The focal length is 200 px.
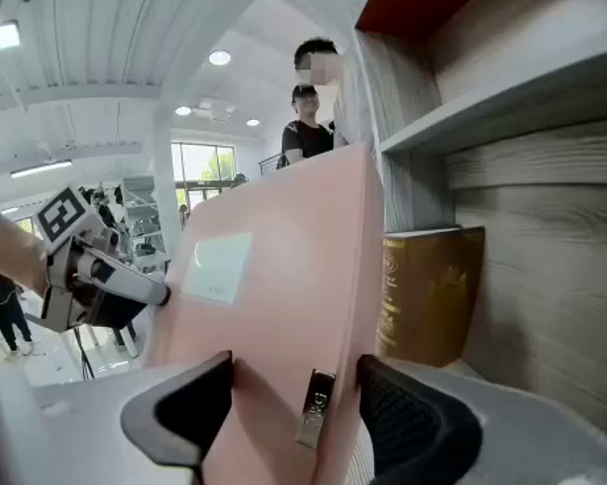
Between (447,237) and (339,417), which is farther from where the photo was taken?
(447,237)

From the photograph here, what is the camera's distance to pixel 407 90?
23.2 cm

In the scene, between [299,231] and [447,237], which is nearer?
[299,231]

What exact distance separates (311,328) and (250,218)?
88 millimetres

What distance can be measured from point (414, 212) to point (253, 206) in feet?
0.688

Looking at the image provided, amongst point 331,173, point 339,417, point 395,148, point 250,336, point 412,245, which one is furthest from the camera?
point 395,148

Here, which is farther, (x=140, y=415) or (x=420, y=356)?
(x=420, y=356)

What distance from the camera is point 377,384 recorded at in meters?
0.079

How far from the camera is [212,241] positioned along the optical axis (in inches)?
5.96

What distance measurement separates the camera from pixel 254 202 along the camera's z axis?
0.145 m

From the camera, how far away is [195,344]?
0.122m

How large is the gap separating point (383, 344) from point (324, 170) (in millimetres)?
238

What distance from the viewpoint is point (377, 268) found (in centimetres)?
11.7

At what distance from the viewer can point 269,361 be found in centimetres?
9.6

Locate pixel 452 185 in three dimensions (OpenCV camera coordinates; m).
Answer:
(0.216, -0.087, 0.252)

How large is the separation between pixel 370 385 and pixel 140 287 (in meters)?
0.196

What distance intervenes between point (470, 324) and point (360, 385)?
26.1cm

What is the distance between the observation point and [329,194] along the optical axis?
12.1 centimetres

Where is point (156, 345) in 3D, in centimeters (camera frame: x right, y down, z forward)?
(-13.6, 9.4, 14.2)

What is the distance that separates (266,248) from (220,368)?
75mm

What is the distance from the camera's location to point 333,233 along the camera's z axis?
111 mm

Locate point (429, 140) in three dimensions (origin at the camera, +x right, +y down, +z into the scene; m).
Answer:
(0.152, -0.125, 0.208)

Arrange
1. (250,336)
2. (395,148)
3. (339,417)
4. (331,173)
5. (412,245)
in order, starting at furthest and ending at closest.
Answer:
(395,148), (412,245), (331,173), (250,336), (339,417)
